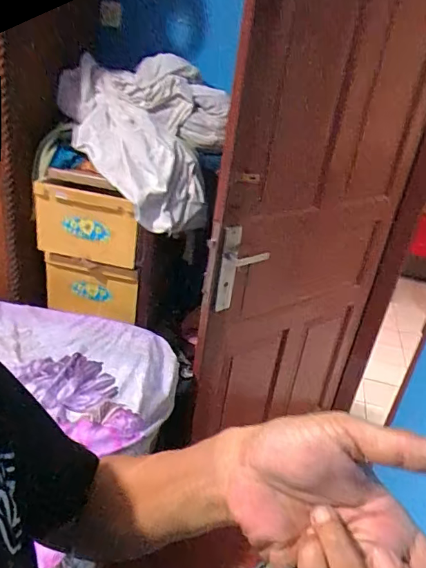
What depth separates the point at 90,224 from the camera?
1.23 metres

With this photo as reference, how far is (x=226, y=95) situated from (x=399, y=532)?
1.11m

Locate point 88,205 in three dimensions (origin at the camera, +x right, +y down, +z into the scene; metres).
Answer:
(-0.328, -0.208, 1.201)

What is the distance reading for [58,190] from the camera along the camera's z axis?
1.20 m

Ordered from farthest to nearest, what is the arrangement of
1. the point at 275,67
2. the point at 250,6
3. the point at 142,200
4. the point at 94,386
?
the point at 142,200, the point at 94,386, the point at 275,67, the point at 250,6

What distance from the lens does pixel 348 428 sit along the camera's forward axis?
0.26 metres

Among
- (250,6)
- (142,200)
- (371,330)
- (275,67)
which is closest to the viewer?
(250,6)

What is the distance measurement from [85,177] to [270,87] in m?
0.53

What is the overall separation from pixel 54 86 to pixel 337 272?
100.2 centimetres

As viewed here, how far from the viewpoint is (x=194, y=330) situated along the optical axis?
1568 mm

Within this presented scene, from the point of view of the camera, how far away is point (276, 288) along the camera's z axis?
1.28m

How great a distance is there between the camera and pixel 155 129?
115.5 centimetres

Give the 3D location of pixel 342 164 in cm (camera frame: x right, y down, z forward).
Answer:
(33.4, -30.7, 116.7)

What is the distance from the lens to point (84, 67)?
1225mm

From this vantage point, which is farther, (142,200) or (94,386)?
(142,200)

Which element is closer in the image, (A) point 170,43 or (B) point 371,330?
(A) point 170,43

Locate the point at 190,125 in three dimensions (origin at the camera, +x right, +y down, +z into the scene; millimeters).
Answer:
(-62, -432, 1239)

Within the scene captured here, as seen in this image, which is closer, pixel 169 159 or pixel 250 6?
pixel 250 6

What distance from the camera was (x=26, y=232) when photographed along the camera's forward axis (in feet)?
4.25

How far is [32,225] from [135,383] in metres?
0.56

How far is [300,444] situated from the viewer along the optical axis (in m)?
0.26

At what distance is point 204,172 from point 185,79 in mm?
248

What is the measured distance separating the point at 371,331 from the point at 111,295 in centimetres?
89.2
